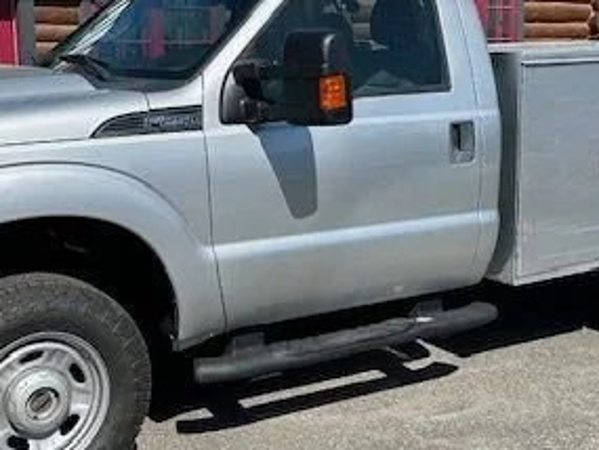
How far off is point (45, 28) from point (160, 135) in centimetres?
725

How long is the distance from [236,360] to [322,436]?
2.01ft

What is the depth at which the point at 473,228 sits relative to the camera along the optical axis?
15.2 feet

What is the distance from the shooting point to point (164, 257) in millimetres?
3814

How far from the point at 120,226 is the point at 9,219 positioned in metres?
0.41

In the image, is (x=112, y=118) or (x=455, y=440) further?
(x=455, y=440)

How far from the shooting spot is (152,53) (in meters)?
4.23

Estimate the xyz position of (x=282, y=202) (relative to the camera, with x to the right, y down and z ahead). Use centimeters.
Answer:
(-7, -9, 404)

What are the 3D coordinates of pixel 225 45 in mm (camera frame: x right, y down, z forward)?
(-291, -709, 3978)

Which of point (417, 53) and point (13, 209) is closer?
point (13, 209)

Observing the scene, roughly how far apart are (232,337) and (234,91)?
1.01 meters

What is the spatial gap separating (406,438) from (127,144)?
176 cm

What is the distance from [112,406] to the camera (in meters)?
3.80

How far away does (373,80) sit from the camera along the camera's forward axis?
171 inches

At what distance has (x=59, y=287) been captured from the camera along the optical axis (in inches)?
144

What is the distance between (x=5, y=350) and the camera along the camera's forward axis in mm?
3546

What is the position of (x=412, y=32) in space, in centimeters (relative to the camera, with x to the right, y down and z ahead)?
(50, -85, 451)

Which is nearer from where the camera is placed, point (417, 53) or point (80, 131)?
point (80, 131)

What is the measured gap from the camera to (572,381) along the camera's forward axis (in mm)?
5123

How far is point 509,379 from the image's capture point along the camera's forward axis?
5.16 meters

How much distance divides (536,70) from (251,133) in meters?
1.53
